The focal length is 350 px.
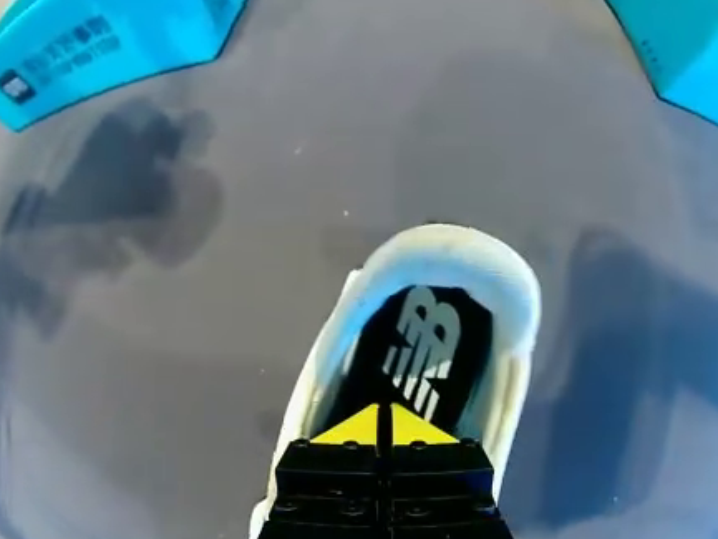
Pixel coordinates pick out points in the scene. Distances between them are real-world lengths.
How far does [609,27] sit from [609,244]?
270 millimetres

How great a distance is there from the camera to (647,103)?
0.688 ft

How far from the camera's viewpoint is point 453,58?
0.225 metres

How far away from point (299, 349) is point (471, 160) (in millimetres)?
155

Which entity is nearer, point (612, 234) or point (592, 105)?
point (612, 234)

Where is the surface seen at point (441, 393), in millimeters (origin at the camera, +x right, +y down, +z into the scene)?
(35, 53, 138)

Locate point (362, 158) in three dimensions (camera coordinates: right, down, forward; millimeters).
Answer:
(1, -69, 211)

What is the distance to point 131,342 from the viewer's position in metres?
0.198

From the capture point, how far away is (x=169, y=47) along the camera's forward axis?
0.713 ft

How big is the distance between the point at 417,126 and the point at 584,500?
0.274 m

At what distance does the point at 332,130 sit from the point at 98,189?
20.1 centimetres

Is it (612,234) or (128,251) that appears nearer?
(612,234)

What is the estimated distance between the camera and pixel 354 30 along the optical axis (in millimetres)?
238

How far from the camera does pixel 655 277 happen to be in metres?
0.180

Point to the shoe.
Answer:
(488, 294)

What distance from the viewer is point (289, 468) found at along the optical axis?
0.229ft

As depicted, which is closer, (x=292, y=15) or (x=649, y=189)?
(x=649, y=189)

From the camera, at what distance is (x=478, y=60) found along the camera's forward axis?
0.224m
